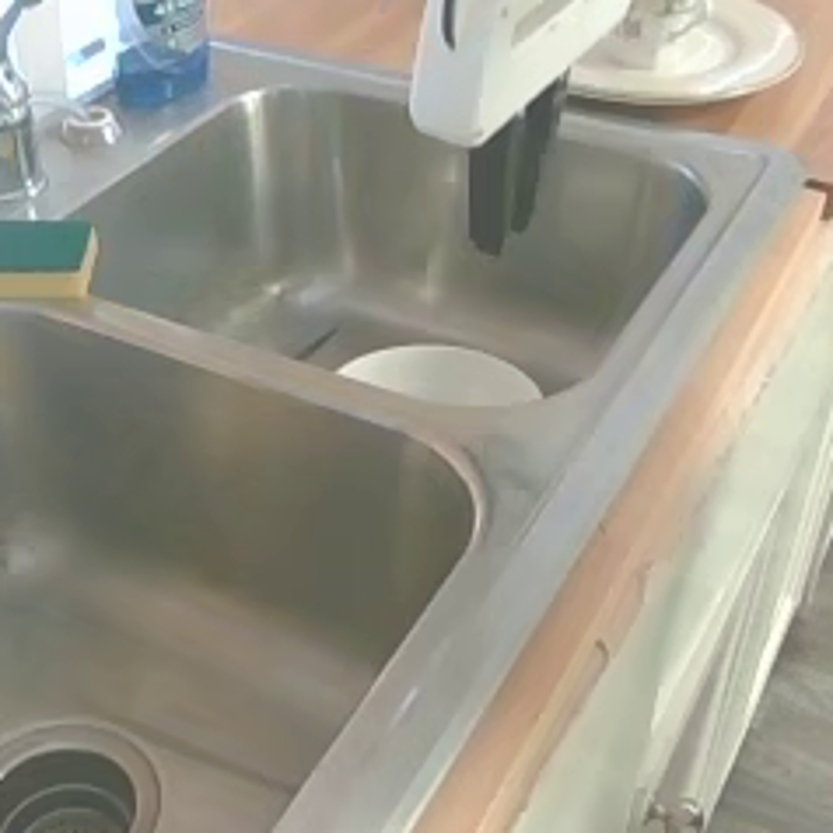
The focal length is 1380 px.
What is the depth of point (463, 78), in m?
0.618
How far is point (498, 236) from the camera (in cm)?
73.1
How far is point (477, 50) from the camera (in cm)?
61.0
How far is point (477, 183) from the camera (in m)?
0.717
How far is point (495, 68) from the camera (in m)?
0.623
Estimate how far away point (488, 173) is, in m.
0.708
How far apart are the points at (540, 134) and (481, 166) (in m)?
0.058
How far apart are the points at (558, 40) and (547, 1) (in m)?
0.028
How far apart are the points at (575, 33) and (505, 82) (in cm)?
8.3
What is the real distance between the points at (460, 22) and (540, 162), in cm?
16.6
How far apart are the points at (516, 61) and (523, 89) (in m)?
0.023
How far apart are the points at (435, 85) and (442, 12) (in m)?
0.036
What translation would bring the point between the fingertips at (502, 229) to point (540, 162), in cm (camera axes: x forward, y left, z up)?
-0.9, -2.0, 3.6
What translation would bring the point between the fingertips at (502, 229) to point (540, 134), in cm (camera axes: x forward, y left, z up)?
-1.7, -1.8, 5.0
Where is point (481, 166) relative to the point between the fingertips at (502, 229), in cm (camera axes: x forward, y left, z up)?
-5.5, 2.0, 2.9
